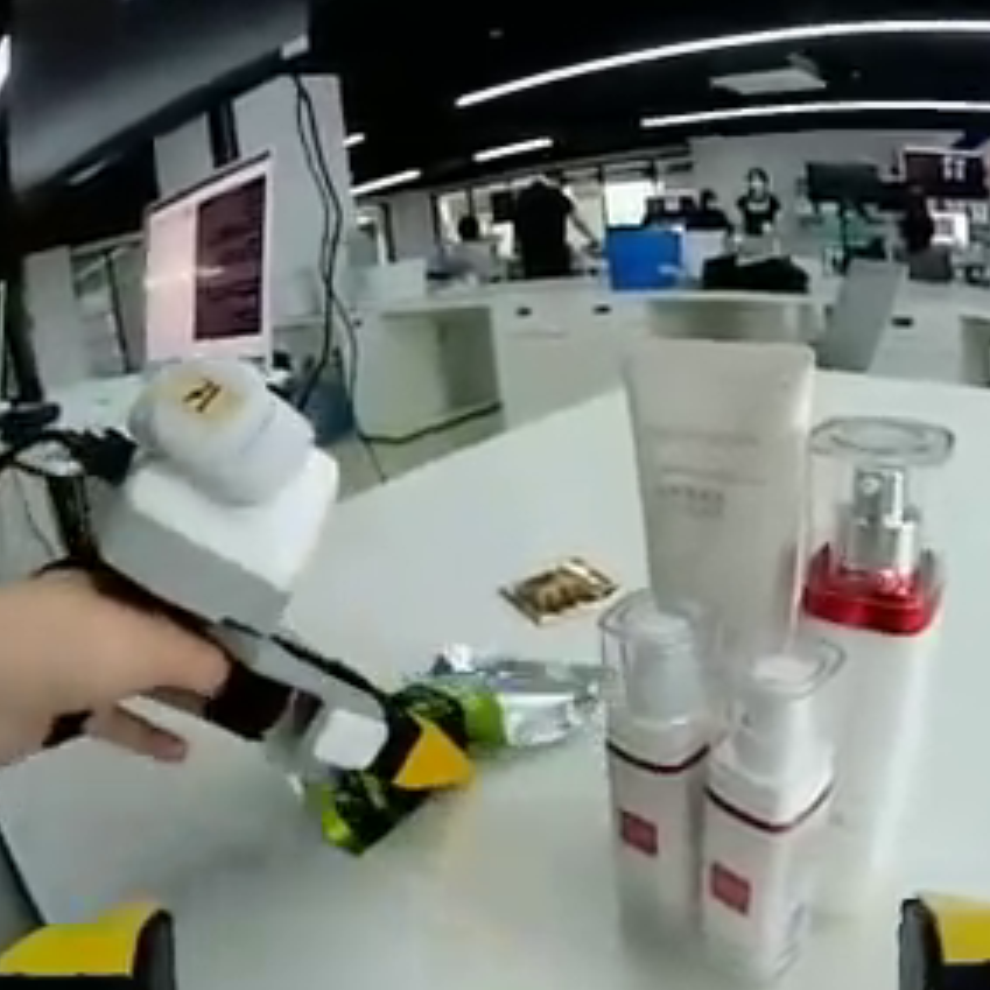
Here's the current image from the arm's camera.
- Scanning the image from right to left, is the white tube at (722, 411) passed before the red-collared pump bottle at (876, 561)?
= no
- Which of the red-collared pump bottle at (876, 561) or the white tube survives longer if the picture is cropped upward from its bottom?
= the white tube
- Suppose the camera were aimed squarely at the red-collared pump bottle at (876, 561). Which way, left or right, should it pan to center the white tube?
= left
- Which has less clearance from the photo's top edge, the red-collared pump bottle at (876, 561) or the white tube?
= the white tube
